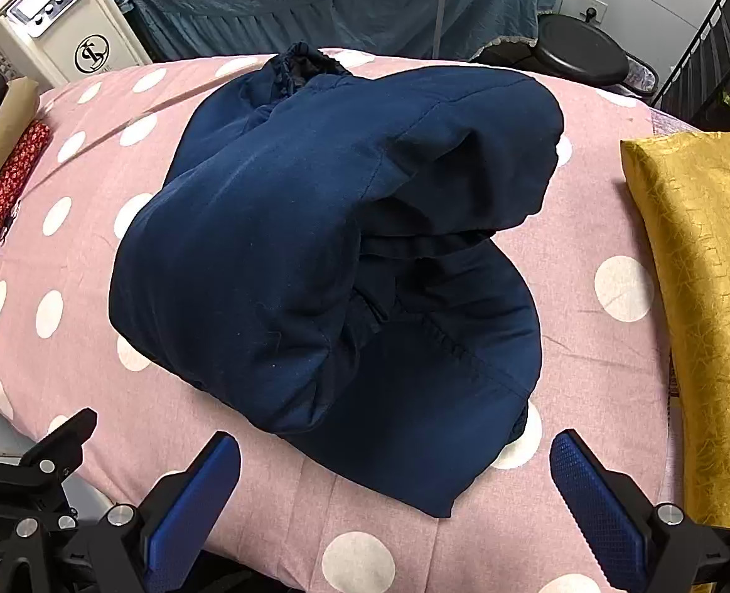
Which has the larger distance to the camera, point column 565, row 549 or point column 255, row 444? point column 255, row 444
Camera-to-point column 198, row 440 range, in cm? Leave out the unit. 35.0
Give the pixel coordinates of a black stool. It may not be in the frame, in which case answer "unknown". column 580, row 50
